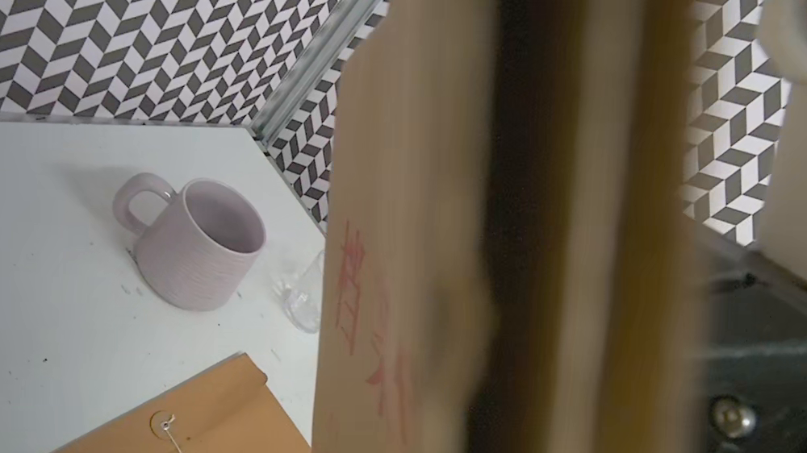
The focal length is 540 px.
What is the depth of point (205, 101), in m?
0.726
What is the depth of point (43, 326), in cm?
43.8
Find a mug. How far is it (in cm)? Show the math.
Pixel: (198, 247)
Edges: (147, 283), (215, 181)
Span in the image = √((215 − 147)² + (283 − 181)²) = 123 px
True span ≈ 11.6 cm
Depth = focal length × true span ÷ span in the image = 540 × 11.6 ÷ 123 = 50.9 cm
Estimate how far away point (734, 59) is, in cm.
61.0
